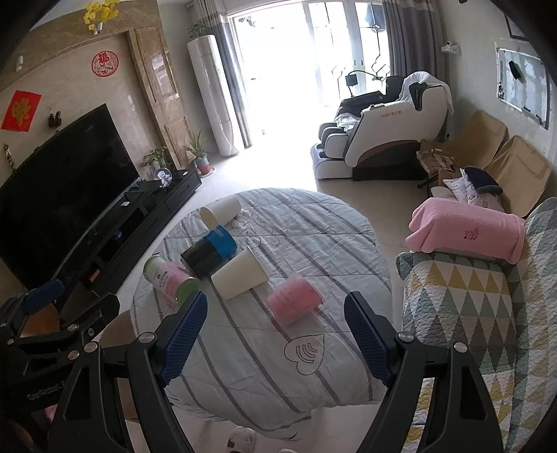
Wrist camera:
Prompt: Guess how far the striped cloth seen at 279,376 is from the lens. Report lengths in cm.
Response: ~26.8 cm

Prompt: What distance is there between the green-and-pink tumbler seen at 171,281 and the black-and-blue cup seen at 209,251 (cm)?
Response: ~9.7 cm

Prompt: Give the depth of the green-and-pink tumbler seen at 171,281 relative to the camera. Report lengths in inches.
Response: ~13.9 in

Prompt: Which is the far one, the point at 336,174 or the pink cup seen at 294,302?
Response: The point at 336,174

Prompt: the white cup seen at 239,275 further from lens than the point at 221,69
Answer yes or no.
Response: No

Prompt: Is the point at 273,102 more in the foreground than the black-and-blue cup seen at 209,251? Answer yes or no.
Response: No

